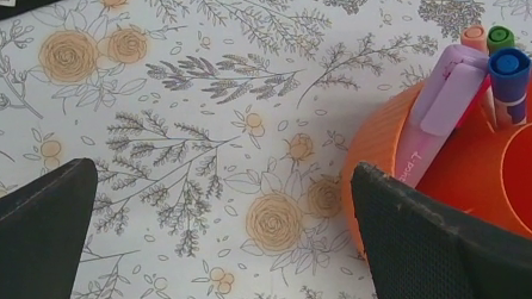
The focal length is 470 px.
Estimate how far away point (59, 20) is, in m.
0.329
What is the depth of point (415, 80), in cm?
35.9
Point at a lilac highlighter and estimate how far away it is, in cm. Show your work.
Position in the image: (455, 81)
Edges: (415, 101), (456, 125)
Apparent span = √((456 − 415)² + (125 − 101)²) = 48 px
Real span ≈ 2.3 cm
Depth = focal length × real span ÷ apparent span = 470 × 2.3 ÷ 48 = 22.5 cm
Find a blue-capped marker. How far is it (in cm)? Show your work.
Position in the image: (511, 66)
Edges: (492, 88), (527, 88)
Apparent span = 527 − 492 = 35 px
Real span ≈ 1.6 cm
Depth = focal length × real span ÷ apparent span = 470 × 1.6 ÷ 35 = 21.5 cm
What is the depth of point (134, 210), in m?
0.307
